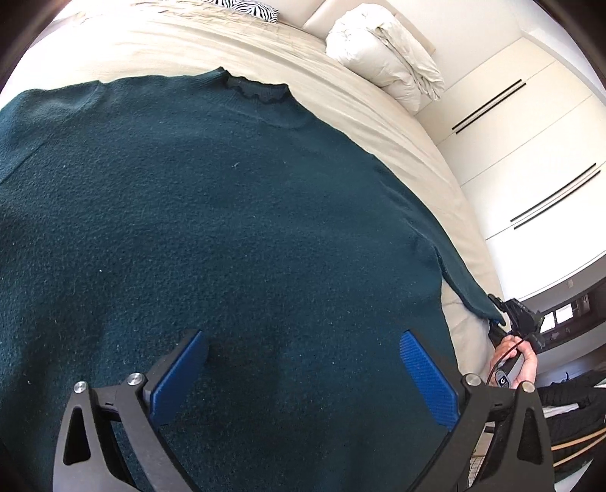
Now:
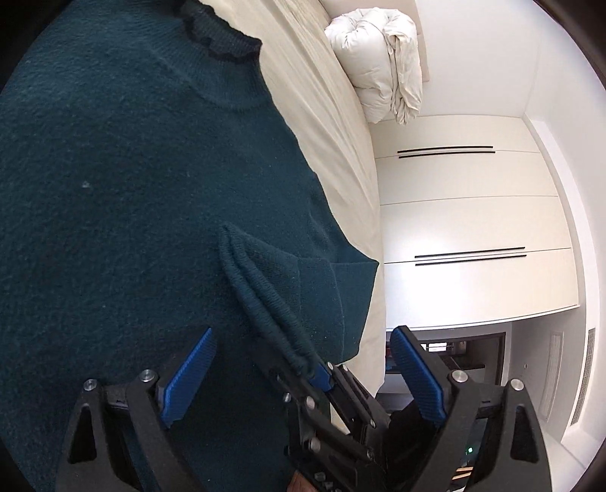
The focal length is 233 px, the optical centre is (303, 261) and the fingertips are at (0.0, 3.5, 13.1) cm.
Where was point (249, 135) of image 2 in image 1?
[312, 139]
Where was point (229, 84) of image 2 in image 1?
[283, 115]
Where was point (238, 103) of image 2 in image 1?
[295, 124]
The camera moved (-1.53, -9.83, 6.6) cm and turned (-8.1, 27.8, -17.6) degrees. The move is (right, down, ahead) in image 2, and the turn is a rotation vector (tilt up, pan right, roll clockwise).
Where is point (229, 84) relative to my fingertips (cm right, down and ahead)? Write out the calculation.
Match in image 1: (283, 115)
Lens distortion: too large to triangulate
Estimated depth ≈ 13.7 cm
Right of the camera ≈ -5.8 cm
Down from the camera ≈ -14.0 cm
From the fingertips = (right, down, depth) − fingertips = (-5.8, -14.0, 13.7) − (0.0, 3.5, 13.1) = (-5.8, -17.5, 0.6) cm
Between the fingers? no
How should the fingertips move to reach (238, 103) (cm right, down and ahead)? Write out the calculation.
Match in image 1: (295, 124)
Lens distortion: noticeable, but triangulation still works here
Without the rotation = (295, 124) rotated by (8.1, -27.8, 17.6) degrees = (225, 43)
Disparity in y = 43 − 103 = -60 px
Pixels from centre = 43 − 261 = -218 px
Depth = (focal length × move down − pixels from centre × move ahead) / disparity = (233 × (-9.83) − (-218) × 6.6) / (-60) = (-2290.39 − (-1438.8)) / (-60) = -851.59 / (-60) = 14.2 cm
Right of the camera ≈ -4.9 cm
Down from the camera ≈ -11.9 cm
From the fingertips = (right, down, depth) − fingertips = (-4.9, -11.9, 14.2) − (0.0, 3.5, 13.1) = (-4.9, -15.4, 1.1) cm
Between the fingers? no
